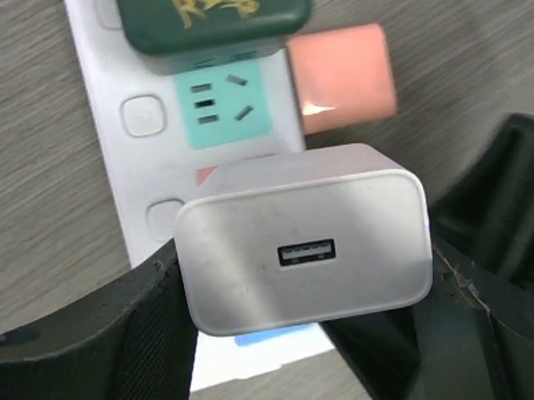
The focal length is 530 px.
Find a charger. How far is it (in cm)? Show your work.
Position in the image: (306, 237)
Opposite edges: (178, 258), (428, 217)
Apparent size = √((428 − 178)² + (258 − 217)²) = 253 px
Actual size ≈ 5.3 cm
Depth = focal length × actual size ÷ apparent size = 530 × 5.3 ÷ 253 = 11.1 cm
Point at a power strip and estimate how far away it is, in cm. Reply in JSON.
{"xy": [141, 150], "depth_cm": 20.4}
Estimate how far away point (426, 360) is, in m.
0.124
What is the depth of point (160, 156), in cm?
20.6
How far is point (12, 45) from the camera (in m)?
0.219
